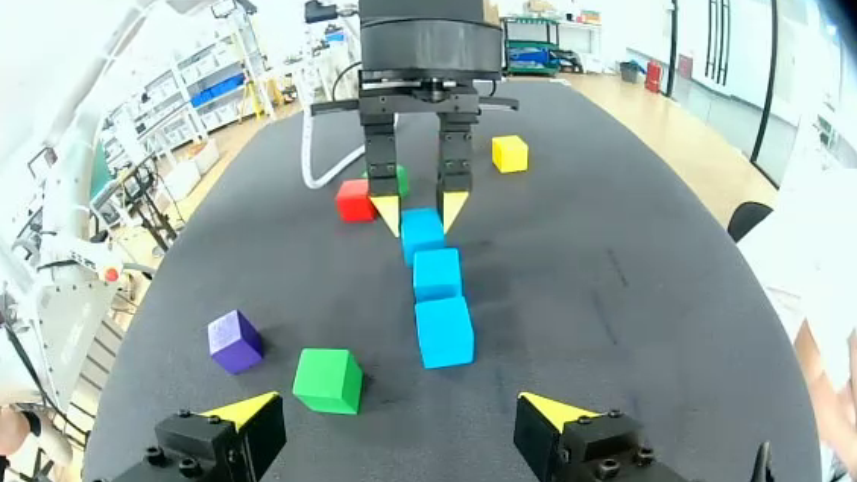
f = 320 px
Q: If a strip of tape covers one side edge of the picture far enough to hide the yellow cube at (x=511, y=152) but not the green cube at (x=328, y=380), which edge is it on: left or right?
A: right
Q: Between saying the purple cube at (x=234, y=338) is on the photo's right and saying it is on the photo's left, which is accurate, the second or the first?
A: the second
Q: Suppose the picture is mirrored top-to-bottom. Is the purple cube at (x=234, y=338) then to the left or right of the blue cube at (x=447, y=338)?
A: left
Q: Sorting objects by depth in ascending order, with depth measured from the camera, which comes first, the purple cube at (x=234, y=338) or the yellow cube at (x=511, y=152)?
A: the purple cube
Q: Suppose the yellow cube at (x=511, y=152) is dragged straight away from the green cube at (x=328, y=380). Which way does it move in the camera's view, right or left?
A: right
